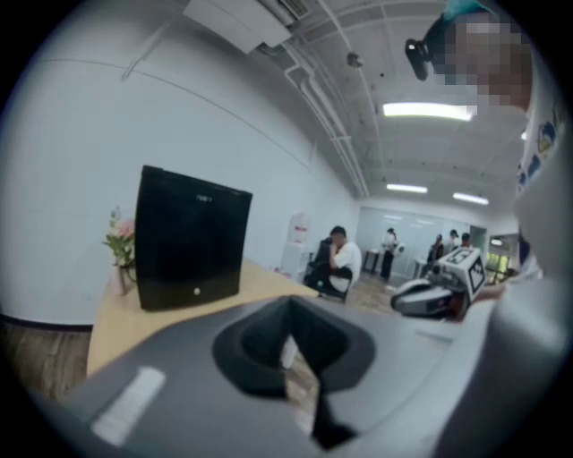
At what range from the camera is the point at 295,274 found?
1957 millimetres

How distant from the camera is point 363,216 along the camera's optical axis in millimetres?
5038

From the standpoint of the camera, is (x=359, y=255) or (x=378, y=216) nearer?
(x=359, y=255)

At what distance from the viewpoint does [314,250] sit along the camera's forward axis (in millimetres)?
2986

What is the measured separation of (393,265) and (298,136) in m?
5.197

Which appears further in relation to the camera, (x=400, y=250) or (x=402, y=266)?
(x=402, y=266)

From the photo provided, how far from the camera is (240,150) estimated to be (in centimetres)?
126.4

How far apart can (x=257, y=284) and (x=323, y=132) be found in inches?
127.68

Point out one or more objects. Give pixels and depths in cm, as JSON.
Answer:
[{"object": "black fridge", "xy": [188, 237], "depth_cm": 38.8}]

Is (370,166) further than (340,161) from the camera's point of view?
Yes

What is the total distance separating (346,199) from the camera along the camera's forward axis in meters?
4.479

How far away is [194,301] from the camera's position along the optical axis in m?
0.425

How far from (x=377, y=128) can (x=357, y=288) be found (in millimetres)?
3300

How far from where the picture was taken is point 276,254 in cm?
198.2

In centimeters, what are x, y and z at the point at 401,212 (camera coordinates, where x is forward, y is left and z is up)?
(418.6, -428.6, 64.7)

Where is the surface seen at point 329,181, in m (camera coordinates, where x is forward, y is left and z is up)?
(3.072, -0.991, 1.172)

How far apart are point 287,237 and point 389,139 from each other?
11.796 ft

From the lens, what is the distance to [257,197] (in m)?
1.557
